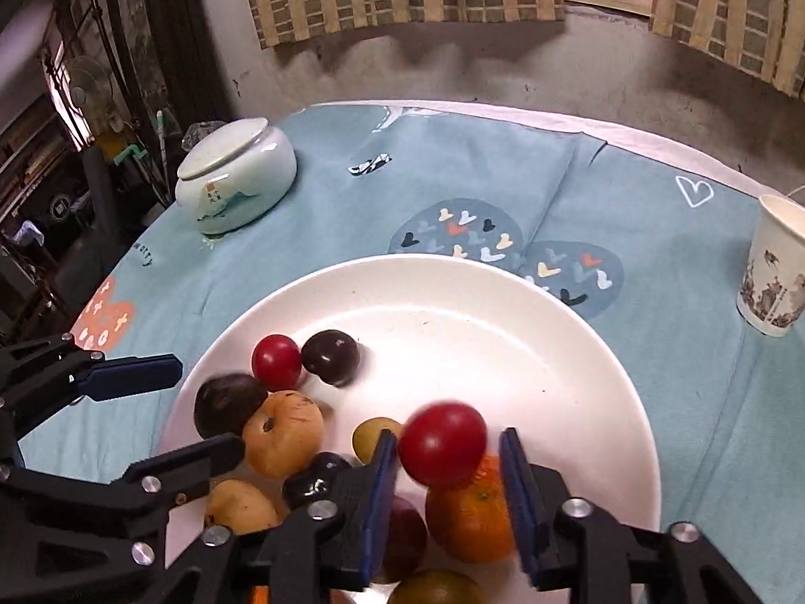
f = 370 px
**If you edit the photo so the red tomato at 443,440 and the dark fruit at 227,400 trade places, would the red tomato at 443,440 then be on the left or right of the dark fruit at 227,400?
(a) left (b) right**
(a) left

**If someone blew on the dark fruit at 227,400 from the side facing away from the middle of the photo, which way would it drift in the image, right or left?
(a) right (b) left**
(a) right

